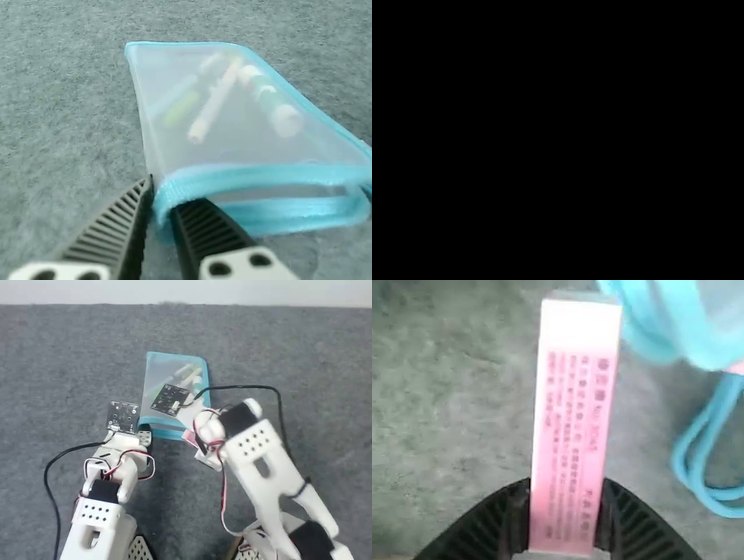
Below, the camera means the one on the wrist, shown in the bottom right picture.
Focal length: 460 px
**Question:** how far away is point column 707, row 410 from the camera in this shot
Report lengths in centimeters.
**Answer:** 22.1 cm

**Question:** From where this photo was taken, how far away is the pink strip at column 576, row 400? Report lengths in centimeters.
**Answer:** 11.0 cm

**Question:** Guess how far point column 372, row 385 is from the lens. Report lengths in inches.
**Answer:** 8.6 in

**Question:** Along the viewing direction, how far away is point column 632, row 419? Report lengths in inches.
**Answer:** 8.8 in

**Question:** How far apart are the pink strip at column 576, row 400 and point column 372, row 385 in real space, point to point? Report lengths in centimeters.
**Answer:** 14.1 cm

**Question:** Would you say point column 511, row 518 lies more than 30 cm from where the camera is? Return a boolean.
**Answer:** False

